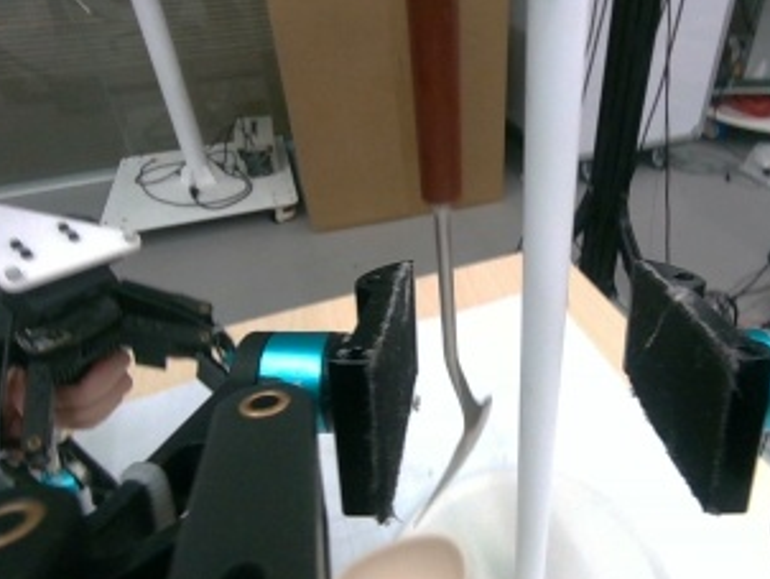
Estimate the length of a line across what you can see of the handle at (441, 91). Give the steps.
Physical size ≈ 1.5 cm
Endpoints: (413, 92), (457, 91)
Size in pixels = sqrt((457 - 413)^2 + (92 - 91)^2) = 44 px
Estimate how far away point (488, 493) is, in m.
0.444
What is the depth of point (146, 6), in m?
1.732
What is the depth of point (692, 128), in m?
2.549
